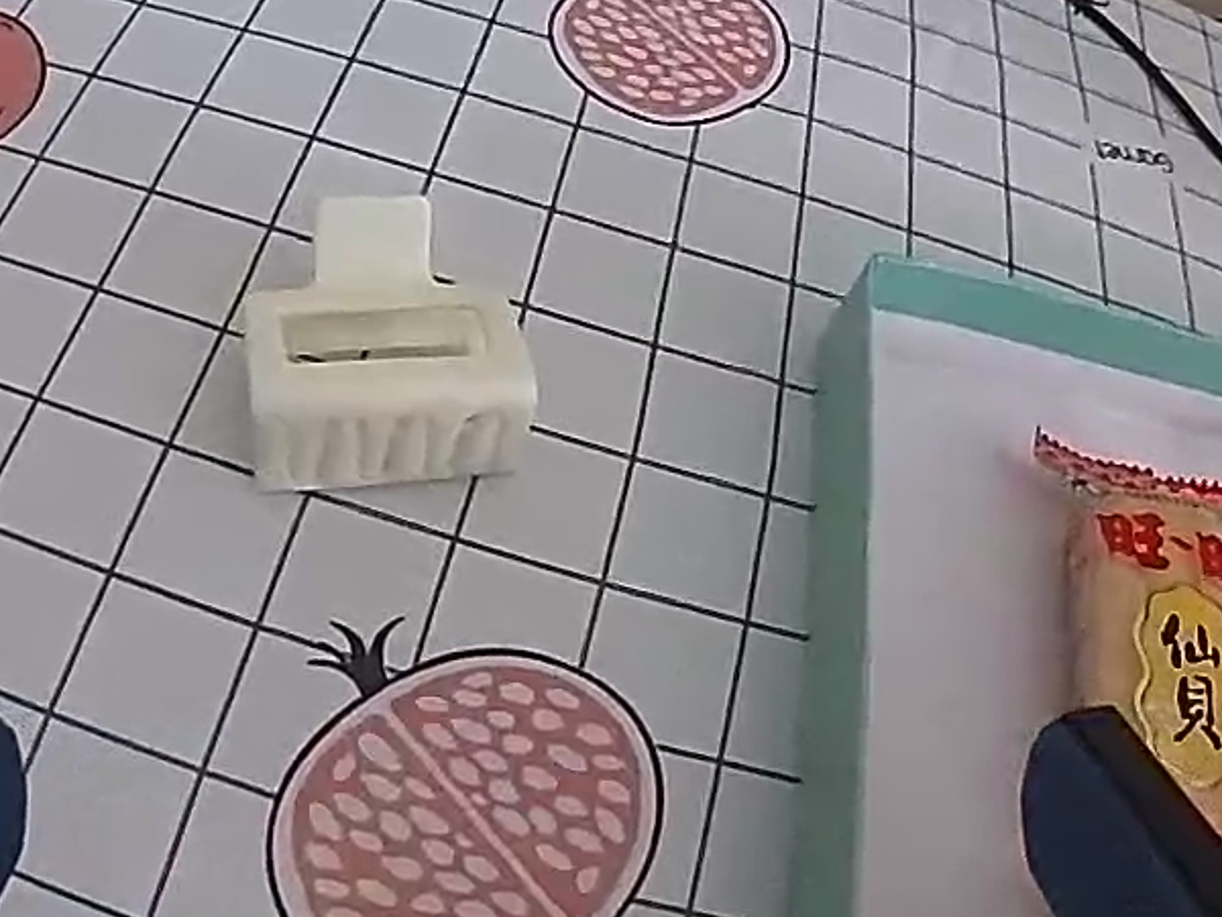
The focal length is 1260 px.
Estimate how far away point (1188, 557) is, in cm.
22.7
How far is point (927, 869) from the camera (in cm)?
21.0
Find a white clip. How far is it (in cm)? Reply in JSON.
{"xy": [392, 369], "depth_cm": 22.0}
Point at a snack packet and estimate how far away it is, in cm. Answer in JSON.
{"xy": [1149, 553], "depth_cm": 22.5}
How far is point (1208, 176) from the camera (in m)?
0.345
